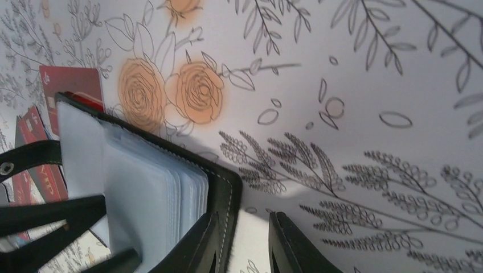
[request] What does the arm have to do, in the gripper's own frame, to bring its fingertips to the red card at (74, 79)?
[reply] Left: 11.5 centimetres, up: 3.8 centimetres, forward: 8.6 centimetres.
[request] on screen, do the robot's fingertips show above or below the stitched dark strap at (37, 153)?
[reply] Below.
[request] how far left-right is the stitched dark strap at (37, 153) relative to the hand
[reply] Left: 15.1 centimetres.
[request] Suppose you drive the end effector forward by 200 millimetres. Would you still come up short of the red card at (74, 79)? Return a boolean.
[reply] False
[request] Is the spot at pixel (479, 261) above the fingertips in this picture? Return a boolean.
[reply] False.
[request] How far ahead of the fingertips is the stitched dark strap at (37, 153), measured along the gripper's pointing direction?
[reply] About 7.6 centimetres.
